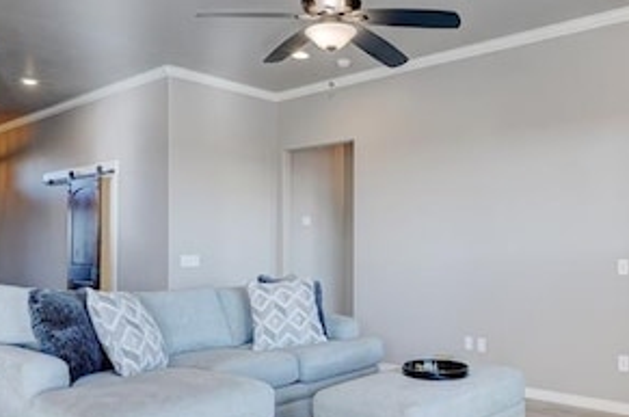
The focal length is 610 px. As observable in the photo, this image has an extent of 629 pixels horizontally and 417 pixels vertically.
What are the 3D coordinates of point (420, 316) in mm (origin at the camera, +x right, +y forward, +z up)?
(960, 5293, -968)

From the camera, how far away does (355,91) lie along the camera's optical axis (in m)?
5.97

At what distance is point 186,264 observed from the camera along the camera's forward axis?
19.3 feet

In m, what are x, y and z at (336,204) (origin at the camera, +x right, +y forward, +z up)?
(0.28, 7.00, 0.03)

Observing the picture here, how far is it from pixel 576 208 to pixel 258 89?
11.6 ft

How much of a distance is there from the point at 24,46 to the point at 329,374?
373cm

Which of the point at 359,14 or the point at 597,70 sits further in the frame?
the point at 597,70

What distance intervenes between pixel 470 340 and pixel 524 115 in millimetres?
1870

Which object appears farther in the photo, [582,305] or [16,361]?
[582,305]

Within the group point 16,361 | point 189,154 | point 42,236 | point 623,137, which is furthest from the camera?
point 42,236

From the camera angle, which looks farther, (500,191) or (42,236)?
(42,236)

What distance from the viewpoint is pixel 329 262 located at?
6.80m

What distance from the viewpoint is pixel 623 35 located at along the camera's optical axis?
4.13 metres

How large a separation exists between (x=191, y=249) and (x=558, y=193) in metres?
3.37

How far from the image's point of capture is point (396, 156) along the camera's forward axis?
558 cm

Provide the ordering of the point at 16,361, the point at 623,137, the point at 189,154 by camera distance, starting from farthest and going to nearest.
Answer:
the point at 189,154 → the point at 623,137 → the point at 16,361

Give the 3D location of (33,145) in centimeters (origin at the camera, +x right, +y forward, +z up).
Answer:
(-334, 797, 73)

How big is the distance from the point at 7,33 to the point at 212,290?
263 cm

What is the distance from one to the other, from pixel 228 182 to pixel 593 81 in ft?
11.7

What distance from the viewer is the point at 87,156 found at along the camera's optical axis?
6934 mm

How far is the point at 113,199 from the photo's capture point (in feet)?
21.4

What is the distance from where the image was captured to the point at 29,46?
5.42 meters

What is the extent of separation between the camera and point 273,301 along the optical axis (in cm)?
417
